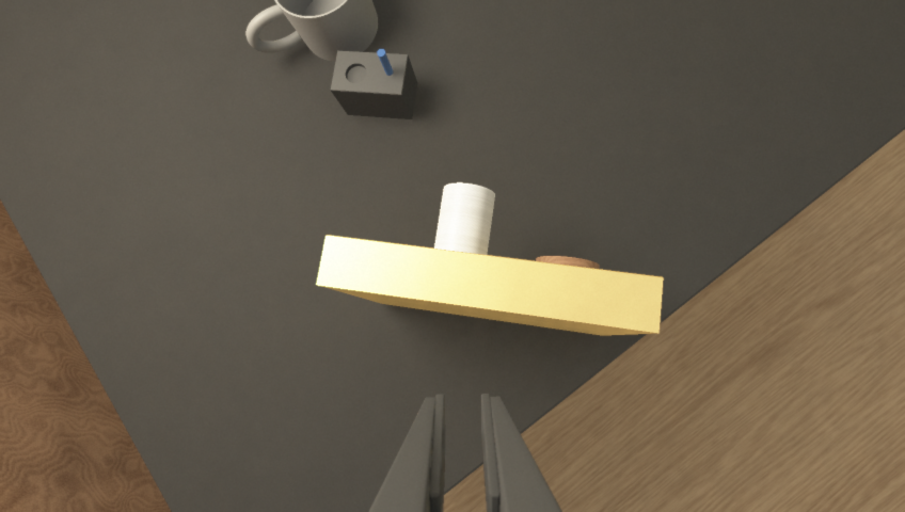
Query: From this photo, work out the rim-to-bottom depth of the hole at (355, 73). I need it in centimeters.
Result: about 0.4 centimetres
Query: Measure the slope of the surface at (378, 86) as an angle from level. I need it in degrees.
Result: about 1 degree
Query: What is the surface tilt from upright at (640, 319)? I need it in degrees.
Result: about 90 degrees
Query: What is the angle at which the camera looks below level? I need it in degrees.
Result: about 78 degrees
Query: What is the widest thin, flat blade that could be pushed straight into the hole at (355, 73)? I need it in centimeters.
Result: about 1.8 centimetres
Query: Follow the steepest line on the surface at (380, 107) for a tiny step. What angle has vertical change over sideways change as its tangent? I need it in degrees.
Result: about 90 degrees
